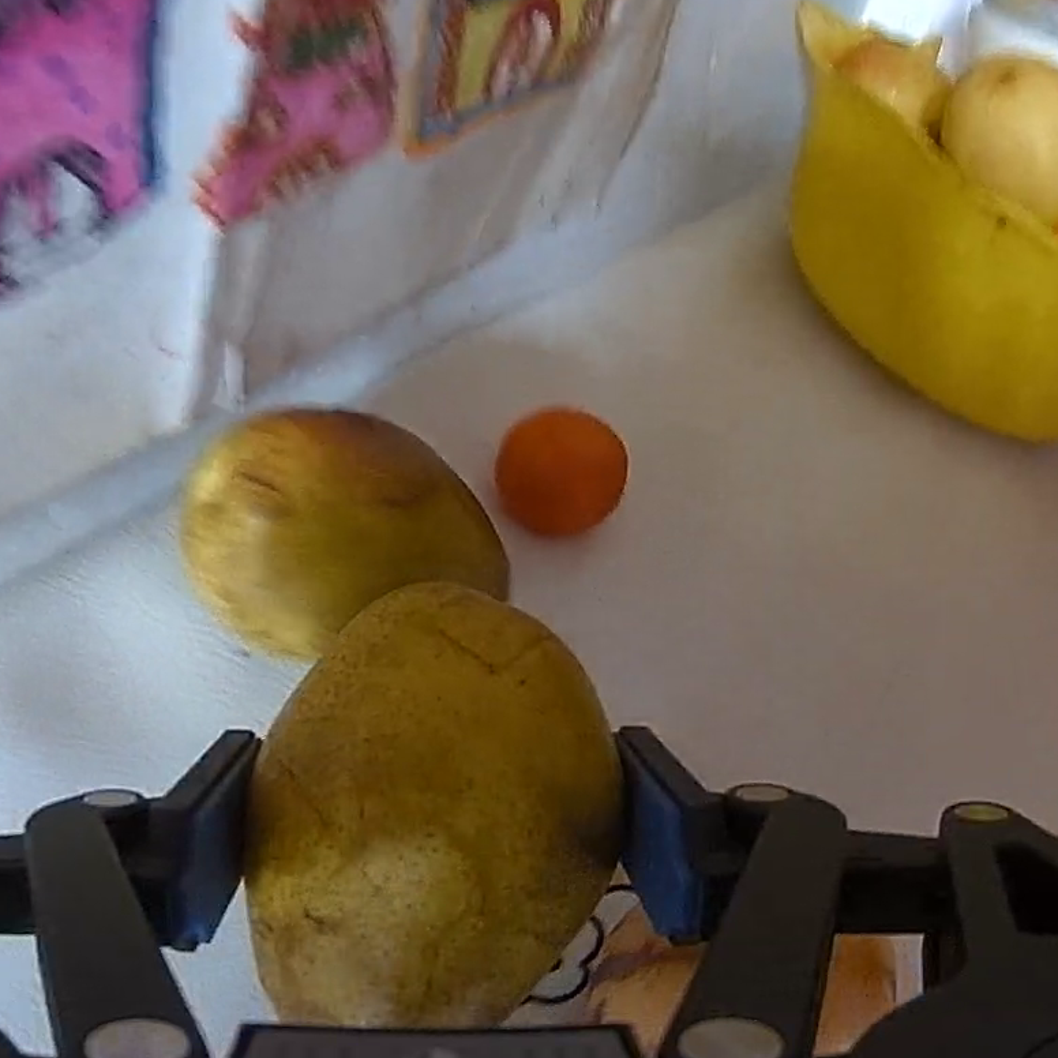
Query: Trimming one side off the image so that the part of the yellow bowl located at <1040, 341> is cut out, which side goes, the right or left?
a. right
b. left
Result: a. right
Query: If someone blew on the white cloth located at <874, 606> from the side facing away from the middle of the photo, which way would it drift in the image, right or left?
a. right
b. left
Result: b. left
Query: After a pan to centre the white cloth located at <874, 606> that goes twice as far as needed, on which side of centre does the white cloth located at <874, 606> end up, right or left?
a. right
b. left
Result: b. left
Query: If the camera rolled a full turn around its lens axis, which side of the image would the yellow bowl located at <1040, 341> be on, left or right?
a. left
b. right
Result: b. right
